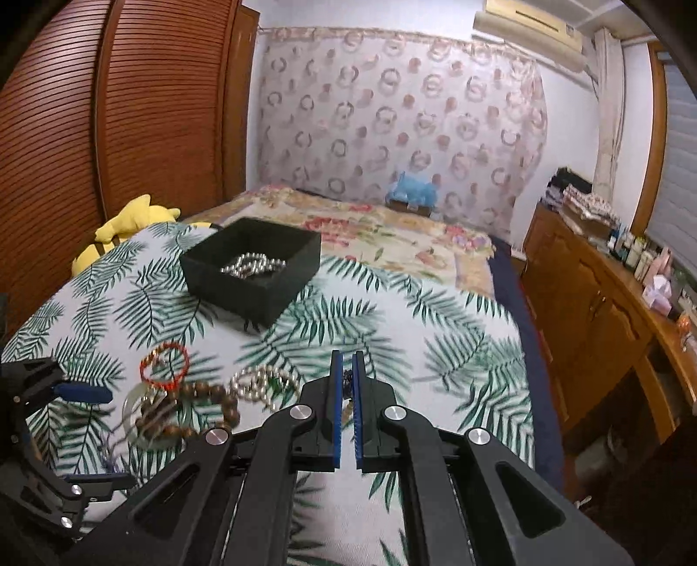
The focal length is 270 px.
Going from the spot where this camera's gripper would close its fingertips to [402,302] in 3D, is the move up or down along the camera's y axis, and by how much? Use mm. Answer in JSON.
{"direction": "up", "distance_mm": 26}

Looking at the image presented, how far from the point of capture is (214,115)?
102.0cm

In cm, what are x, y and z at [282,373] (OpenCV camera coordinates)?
(-5.8, 7.1, 22.8)

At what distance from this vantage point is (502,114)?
1.37m

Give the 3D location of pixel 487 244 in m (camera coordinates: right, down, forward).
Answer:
(0.721, -0.256, 1.227)

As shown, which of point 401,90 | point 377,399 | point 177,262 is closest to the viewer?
point 377,399

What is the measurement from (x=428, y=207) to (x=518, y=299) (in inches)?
45.46

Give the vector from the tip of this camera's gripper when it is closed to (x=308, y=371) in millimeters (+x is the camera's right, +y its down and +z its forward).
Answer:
(-36, 34, 104)

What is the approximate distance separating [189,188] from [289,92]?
133.4cm

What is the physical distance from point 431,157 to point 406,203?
1.433 feet

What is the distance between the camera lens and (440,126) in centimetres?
161.0

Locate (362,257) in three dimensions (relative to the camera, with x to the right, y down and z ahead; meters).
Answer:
(0.058, -0.138, 1.002)

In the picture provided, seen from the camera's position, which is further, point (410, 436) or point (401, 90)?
point (401, 90)

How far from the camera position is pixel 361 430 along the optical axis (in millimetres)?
75

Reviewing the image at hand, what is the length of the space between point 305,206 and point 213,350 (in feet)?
4.10

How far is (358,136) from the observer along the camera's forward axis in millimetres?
1817

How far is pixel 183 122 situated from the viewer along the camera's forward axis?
86.0cm

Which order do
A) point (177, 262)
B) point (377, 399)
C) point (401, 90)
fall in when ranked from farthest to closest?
point (401, 90) > point (177, 262) > point (377, 399)

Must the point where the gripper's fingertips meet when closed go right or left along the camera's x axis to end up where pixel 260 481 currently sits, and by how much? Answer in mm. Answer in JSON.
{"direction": "left", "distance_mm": 22}

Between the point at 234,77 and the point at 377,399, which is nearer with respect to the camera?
the point at 377,399

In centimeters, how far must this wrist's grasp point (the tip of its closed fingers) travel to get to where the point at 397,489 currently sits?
11.3

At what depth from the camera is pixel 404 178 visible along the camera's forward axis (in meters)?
1.91

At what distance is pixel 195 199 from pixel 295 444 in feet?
4.64

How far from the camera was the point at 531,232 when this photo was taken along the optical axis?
1727 millimetres

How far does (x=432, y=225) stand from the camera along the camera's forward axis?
132.7 cm

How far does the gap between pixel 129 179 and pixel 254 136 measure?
5.295 ft

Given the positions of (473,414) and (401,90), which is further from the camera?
(401,90)
